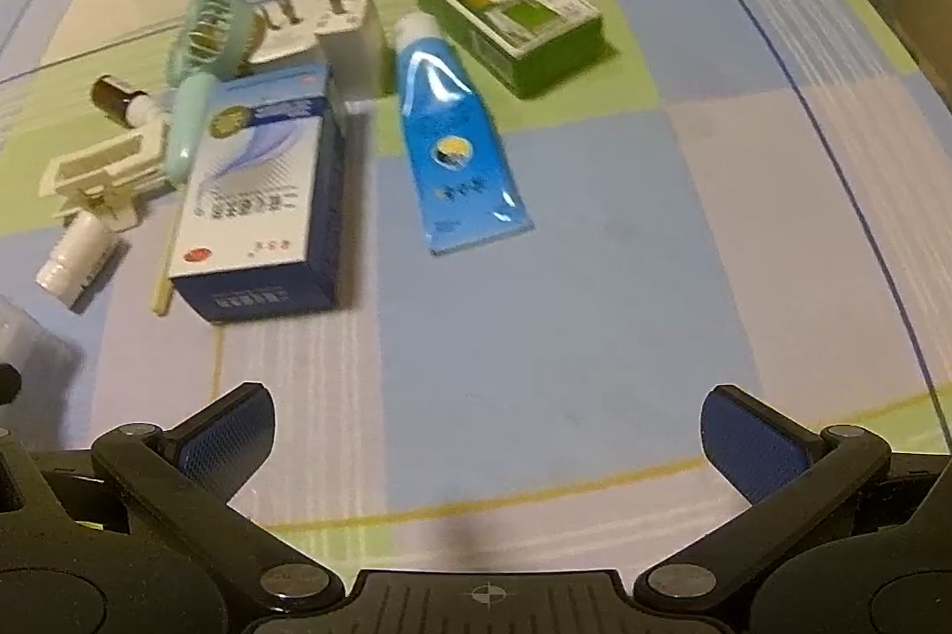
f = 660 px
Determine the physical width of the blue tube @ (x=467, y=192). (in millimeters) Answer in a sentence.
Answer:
The blue tube @ (x=467, y=192) measures 43 millimeters across.
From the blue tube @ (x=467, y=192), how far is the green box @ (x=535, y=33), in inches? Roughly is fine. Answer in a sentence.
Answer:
From the blue tube @ (x=467, y=192) to the green box @ (x=535, y=33) it is 4 inches.
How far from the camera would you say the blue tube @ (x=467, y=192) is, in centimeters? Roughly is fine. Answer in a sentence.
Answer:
Measured from the camera, the blue tube @ (x=467, y=192) is 30 centimeters away.
